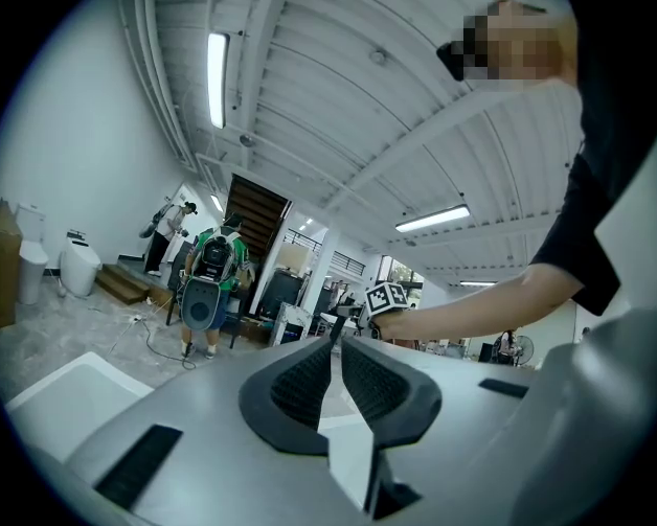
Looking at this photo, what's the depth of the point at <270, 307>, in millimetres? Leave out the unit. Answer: 2768
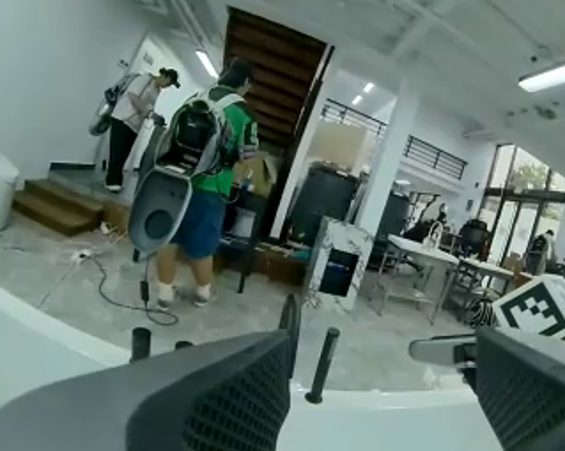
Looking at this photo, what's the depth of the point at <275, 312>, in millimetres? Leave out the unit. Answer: 2218
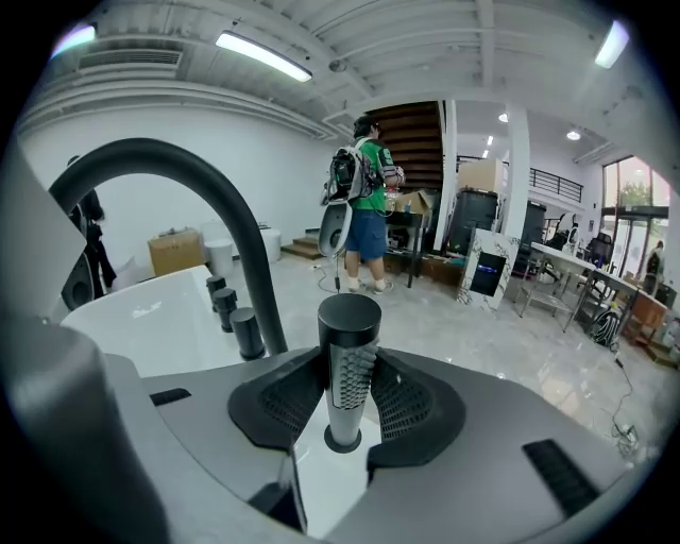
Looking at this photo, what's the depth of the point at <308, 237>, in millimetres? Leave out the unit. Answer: 3551
